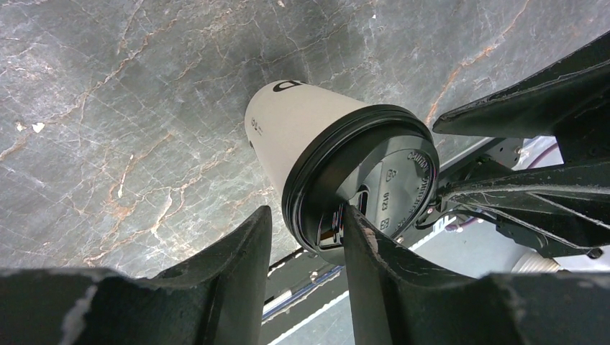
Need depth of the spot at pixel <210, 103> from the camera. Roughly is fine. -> The spot at pixel <210, 103> sits about 8 in away.
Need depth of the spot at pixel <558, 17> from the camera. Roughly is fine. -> The spot at pixel <558, 17> sits about 14 in away.
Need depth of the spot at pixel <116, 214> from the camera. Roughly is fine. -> The spot at pixel <116, 214> sits about 9 in away.
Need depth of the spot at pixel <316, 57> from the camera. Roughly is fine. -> The spot at pixel <316, 57> sits about 9 in away.
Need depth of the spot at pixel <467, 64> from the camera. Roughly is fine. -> The spot at pixel <467, 64> sits about 13 in away.
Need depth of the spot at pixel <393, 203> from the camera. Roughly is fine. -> The spot at pixel <393, 203> sits about 6 in away.
